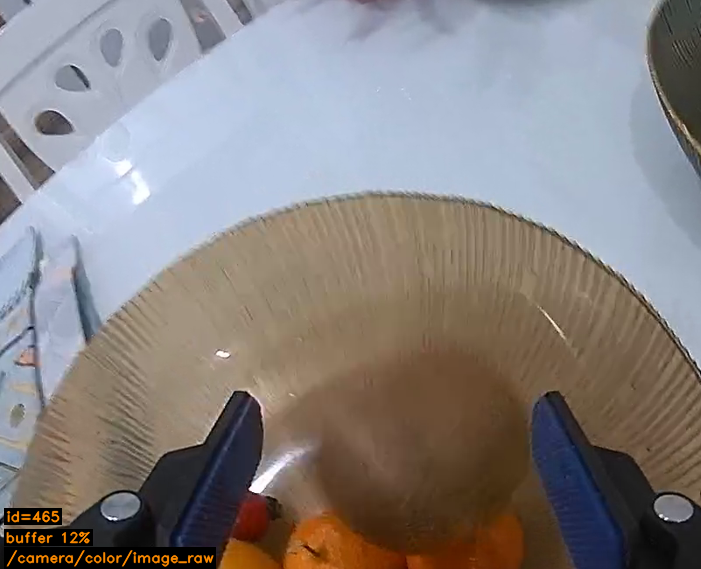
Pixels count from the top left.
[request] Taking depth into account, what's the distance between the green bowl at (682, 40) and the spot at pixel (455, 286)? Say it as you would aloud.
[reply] Eighteen centimetres
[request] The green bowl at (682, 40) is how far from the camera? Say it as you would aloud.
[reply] Twenty-two centimetres
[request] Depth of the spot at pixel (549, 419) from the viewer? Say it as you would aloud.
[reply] Ten centimetres
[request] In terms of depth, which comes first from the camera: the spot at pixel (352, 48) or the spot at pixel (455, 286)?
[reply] The spot at pixel (455, 286)
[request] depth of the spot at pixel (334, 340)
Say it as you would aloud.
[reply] Twenty-three centimetres
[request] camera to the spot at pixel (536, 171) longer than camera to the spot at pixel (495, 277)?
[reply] Yes
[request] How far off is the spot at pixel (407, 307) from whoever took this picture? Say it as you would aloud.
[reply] Twenty-two centimetres
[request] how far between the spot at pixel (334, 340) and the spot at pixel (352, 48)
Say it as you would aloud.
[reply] Thirty-one centimetres
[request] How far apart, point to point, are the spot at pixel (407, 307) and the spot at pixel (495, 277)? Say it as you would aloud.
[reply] Four centimetres
